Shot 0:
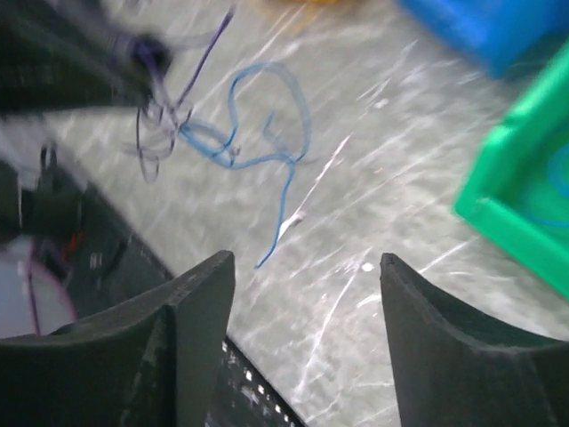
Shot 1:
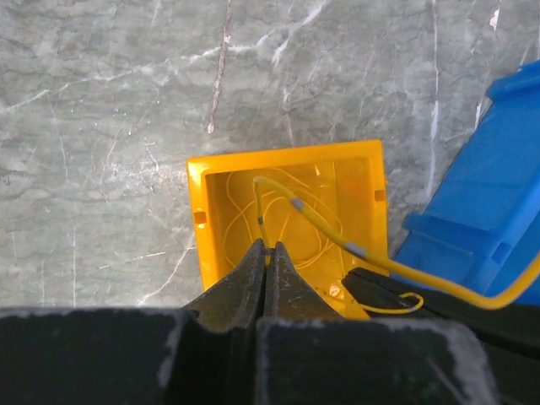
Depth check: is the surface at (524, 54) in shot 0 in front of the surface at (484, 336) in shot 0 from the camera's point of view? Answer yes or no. No.
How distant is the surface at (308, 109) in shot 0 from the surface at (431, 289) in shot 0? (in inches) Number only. 11.6
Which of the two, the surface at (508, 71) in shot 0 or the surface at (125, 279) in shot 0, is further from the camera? surface at (125, 279) in shot 0
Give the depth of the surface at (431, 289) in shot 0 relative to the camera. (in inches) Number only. 3.9
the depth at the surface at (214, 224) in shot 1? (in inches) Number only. 9.3
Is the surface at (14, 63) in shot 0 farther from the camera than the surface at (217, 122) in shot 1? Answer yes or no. No.
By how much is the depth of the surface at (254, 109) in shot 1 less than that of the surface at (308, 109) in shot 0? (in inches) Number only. 3.2
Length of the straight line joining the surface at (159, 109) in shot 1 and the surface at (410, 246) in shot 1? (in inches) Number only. 9.0
